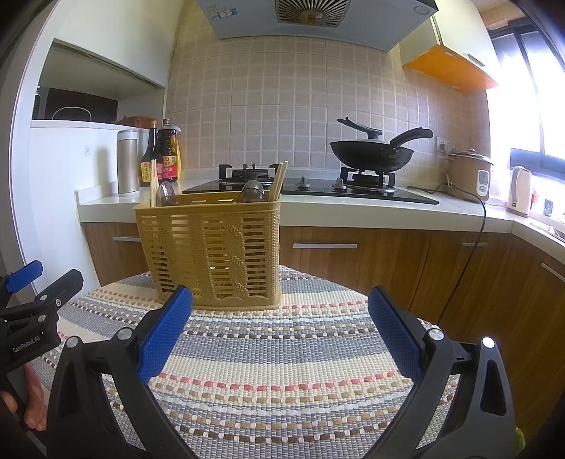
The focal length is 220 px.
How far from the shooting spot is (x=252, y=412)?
13.7 centimetres

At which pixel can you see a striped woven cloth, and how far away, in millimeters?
(282, 356), 202 millimeters

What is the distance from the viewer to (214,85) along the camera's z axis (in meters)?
0.84

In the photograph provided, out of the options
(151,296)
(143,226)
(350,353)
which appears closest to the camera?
(350,353)

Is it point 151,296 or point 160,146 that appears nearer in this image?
point 151,296

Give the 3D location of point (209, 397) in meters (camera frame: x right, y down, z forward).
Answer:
(-0.066, 0.153, 0.148)

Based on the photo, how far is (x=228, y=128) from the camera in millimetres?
912

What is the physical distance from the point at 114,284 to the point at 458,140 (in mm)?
1597

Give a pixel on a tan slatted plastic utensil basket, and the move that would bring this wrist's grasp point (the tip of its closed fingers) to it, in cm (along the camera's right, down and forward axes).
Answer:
[212, 251], offset (-8.1, -1.3, 11.2)

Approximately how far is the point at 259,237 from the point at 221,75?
3.247ft

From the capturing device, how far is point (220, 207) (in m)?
0.22

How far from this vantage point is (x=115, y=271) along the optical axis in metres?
0.50

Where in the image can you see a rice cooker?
(469, 175)

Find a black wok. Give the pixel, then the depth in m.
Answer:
(371, 153), 0.596 m

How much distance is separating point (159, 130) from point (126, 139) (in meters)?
0.34

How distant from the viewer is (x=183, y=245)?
0.24 metres

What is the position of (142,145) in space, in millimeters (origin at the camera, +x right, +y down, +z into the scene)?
(-585, -359, 730)

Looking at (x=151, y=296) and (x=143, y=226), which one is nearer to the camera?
(x=143, y=226)

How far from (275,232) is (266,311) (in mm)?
110

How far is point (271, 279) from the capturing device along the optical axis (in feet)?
0.86

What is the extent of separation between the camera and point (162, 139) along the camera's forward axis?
77.3cm
